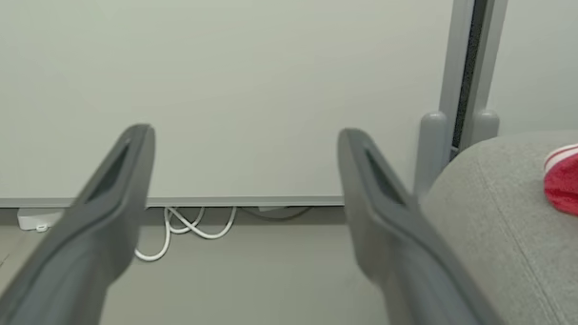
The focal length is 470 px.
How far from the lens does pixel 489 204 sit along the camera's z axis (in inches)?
16.72

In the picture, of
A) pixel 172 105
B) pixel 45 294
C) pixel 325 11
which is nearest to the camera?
pixel 45 294

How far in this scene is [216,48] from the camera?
71.1 cm

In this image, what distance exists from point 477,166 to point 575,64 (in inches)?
15.64

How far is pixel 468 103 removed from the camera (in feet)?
2.568

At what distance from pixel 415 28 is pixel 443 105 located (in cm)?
14.3

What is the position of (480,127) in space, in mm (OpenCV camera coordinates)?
(311, -59, 789)

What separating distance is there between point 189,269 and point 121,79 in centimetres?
35.0

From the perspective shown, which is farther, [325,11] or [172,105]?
[172,105]

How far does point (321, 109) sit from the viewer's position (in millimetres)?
772

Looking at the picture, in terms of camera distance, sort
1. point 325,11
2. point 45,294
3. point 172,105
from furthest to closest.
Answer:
point 172,105, point 325,11, point 45,294

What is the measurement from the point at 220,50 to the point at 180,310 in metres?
0.417

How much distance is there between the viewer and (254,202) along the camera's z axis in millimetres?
874

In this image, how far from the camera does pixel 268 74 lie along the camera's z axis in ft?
2.419

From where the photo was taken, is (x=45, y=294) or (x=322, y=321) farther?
(x=322, y=321)

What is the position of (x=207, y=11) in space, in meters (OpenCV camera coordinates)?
(-0.125, -0.227, 0.679)

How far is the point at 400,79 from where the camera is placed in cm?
74.6

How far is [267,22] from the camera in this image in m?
0.691

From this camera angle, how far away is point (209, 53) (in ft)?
2.351

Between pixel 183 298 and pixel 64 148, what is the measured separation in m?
0.338

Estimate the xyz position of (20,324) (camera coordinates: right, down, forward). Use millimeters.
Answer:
(-37, 22, 62)

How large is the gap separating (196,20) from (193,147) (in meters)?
0.228

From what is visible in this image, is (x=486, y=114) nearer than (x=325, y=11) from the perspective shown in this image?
No
